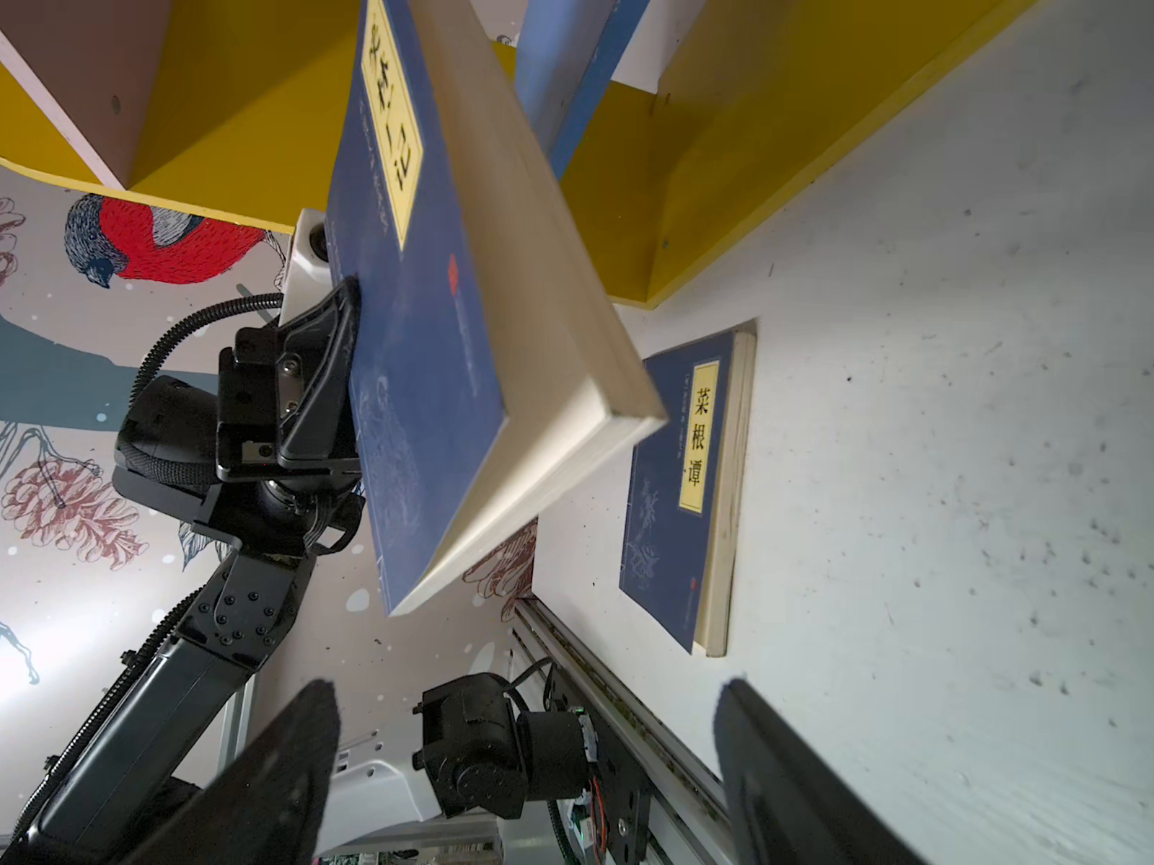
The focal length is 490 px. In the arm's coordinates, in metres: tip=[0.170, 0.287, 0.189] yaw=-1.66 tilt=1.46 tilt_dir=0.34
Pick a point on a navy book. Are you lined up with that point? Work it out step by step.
Navy book: pixel (425, 386)
Spot straight below the gripper: (1151, 731)
Gap right in the picture ≈ 0.007 m, after correcting for the viewing angle (in raw pixels, the point is left of the landing spot)
Gap up in the picture ≈ 0.066 m
Picture right, in the arm's axes = (cos(yaw), sin(yaw)) = (cos(-1.66), sin(-1.66)) = (-0.089, -0.996)
Picture up, in the arm's axes = (-sin(yaw), cos(yaw)) = (0.996, -0.089)
Move = gap right * picture right + gap up * picture up = 0.007 * (-0.089, -0.996) + 0.066 * (0.996, -0.089) = (0.065, -0.013) m
Goal = tip + move = (0.170, 0.287) + (0.065, -0.013) = (0.235, 0.274) m
Length of the move = sqrt(0.065^2 + (-0.013)^2) = 0.066 m
Lined up (within 0.02 m)? 0.066 >= 0.02, so no
